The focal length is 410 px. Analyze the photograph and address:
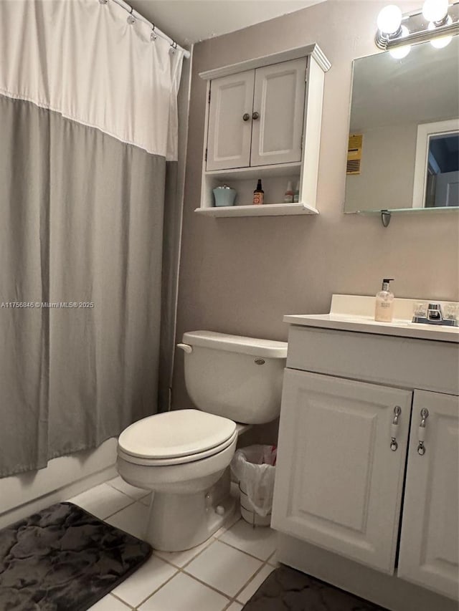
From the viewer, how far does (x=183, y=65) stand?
2119 millimetres

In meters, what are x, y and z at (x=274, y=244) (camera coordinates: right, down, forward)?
(0.21, -0.28, 1.88)

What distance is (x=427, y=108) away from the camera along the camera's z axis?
1.51 meters

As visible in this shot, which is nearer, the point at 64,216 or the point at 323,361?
the point at 323,361

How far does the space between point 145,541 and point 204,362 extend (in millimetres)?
705

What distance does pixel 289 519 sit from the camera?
1323 mm

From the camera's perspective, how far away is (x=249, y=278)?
6.39 feet

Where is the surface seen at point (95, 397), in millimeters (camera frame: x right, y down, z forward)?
(-578, 398, 1762)

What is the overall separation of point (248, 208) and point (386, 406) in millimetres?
977

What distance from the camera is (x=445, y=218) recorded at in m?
1.49

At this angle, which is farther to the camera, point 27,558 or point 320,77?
point 320,77

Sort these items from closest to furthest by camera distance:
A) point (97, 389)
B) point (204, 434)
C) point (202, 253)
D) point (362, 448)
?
point (362, 448) → point (204, 434) → point (97, 389) → point (202, 253)

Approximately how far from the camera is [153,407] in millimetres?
2092

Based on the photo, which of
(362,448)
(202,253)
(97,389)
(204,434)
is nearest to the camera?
(362,448)

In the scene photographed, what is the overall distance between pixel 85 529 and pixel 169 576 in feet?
1.29

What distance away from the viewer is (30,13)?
1421 mm

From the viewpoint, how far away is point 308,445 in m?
1.29

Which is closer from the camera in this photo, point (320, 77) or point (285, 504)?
point (285, 504)

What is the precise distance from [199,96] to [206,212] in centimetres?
67

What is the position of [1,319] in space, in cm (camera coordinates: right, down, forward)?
(-80, 5, 143)

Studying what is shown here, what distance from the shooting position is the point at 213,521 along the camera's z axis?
1.59m

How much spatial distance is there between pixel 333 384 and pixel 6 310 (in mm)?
1144

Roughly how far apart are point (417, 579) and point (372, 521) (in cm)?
18
